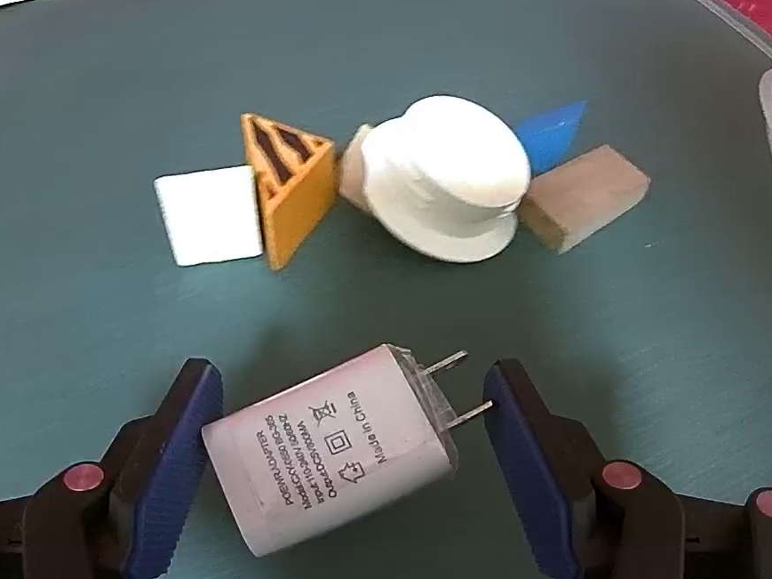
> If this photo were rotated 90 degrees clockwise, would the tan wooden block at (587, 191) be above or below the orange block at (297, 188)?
below
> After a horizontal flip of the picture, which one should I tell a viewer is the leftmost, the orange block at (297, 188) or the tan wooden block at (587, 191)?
the tan wooden block
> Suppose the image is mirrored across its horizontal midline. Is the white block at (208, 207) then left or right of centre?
left
